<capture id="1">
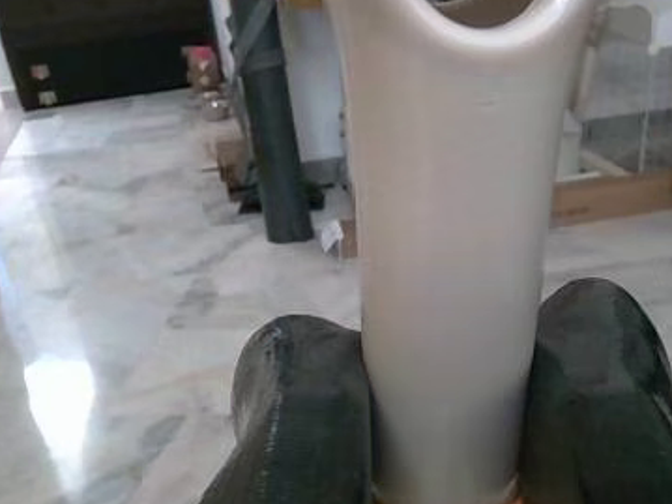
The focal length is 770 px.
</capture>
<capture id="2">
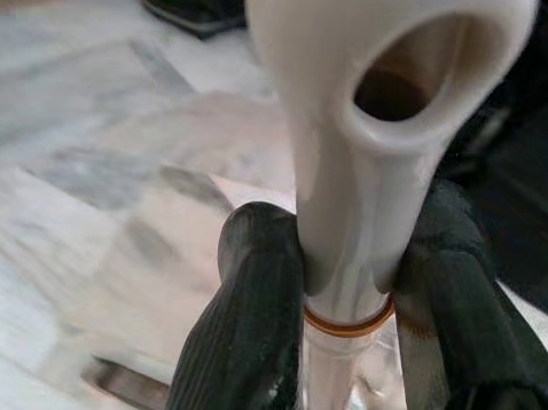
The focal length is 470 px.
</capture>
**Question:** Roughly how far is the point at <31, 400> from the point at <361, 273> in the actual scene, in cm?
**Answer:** 83.0 centimetres

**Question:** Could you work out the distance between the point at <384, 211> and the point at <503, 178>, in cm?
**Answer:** 96.1 centimetres

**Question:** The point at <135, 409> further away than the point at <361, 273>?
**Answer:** yes

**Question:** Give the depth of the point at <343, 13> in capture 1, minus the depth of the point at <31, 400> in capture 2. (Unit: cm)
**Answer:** -68.9 centimetres

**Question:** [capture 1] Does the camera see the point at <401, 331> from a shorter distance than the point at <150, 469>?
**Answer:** yes

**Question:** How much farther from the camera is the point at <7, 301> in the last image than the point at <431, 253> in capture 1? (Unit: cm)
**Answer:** 77.9 centimetres

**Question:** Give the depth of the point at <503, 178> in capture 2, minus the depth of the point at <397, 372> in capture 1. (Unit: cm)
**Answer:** 83.5 centimetres

